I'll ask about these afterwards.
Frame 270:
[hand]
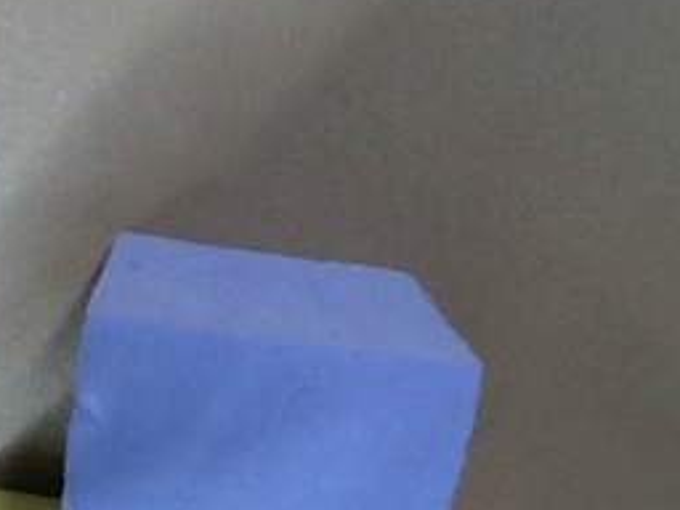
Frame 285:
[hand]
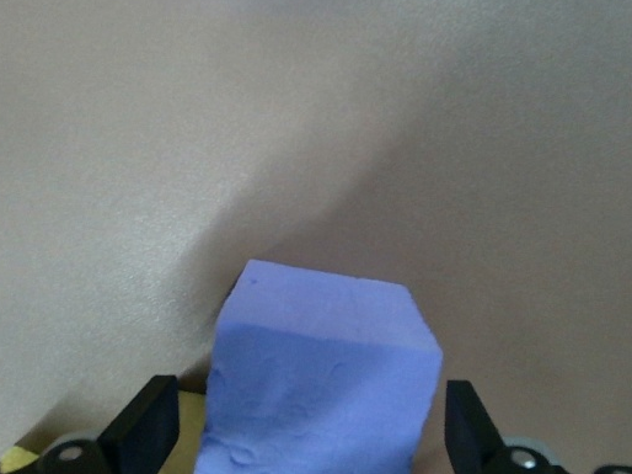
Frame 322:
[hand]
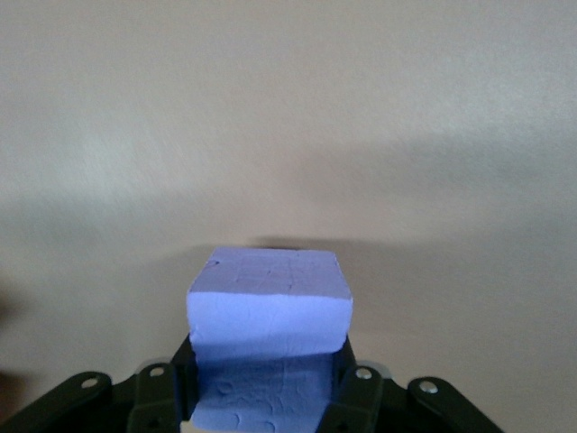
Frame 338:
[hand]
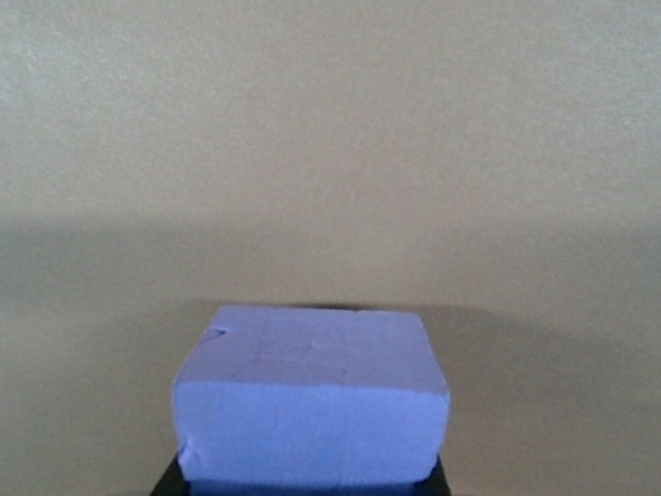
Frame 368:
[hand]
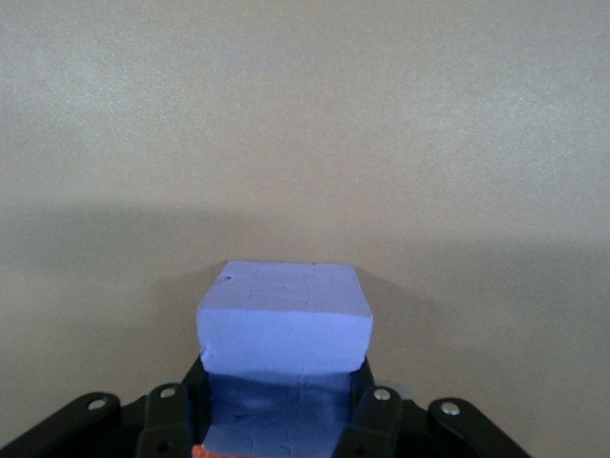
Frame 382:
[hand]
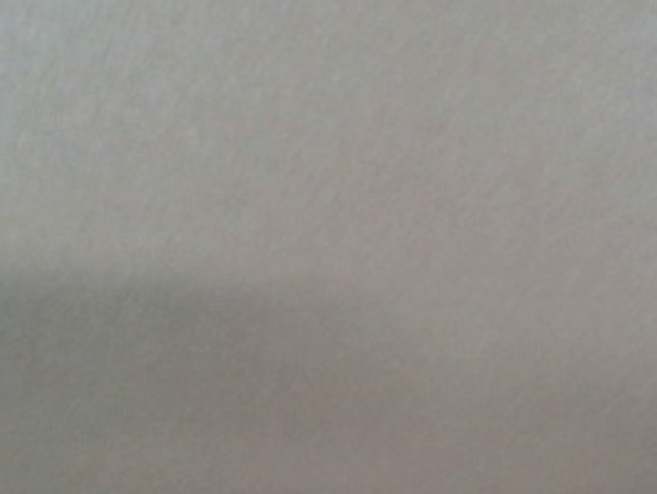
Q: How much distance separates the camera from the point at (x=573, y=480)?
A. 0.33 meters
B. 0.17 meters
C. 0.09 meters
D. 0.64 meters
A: B
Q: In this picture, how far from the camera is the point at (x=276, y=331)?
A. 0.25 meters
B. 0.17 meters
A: B
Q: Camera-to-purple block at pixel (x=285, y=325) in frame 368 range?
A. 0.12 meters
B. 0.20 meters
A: A
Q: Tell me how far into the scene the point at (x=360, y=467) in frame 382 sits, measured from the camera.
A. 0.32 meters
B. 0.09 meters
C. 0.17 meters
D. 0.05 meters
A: C
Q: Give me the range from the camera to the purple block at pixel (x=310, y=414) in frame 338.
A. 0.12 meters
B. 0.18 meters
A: A
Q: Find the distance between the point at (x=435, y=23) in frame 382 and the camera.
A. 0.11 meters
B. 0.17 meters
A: B
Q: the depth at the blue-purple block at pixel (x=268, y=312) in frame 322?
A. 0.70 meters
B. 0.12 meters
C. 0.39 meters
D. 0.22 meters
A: B
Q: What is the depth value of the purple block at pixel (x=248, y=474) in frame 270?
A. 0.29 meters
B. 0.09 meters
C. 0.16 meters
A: C
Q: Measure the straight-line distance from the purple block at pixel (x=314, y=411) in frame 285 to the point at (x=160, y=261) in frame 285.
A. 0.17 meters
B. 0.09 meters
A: B
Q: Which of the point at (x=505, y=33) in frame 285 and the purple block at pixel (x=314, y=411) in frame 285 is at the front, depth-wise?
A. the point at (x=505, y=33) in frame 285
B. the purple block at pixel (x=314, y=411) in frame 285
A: B
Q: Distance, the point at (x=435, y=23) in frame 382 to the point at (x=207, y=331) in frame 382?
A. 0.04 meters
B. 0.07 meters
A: B
